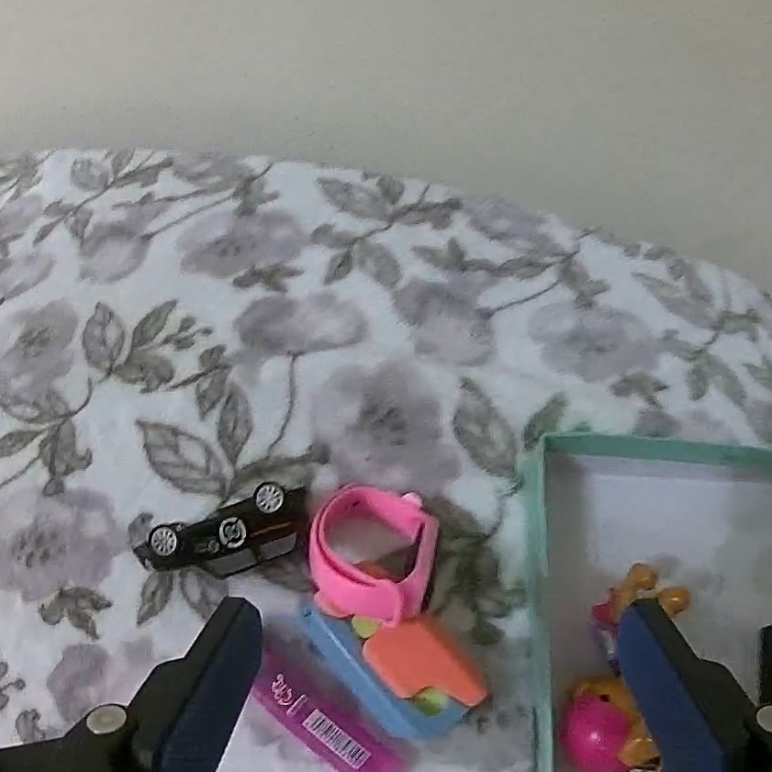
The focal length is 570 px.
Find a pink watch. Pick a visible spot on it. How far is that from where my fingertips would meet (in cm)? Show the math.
Where the fingertips would meet: at (434, 604), depth ≈ 13.1 cm
Pink watch: at (344, 587), depth ≈ 18.7 cm
Ahead = object depth - fingertip depth = 18.7 - 13.1 = 5.6 cm
Right of the fingertips ≈ -3.1 cm
Down from the fingertips ≈ 1.0 cm
Straight-line distance = √(ahead² + right² + down²) = √(5.6² + (-3.1)² + 1.0²) = 6.5 cm
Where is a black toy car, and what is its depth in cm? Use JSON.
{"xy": [257, 530], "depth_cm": 20.1}
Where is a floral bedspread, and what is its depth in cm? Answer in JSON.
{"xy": [7, 363], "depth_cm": 24.6}
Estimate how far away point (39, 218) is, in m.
0.30
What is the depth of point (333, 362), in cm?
26.6
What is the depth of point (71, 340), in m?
0.26
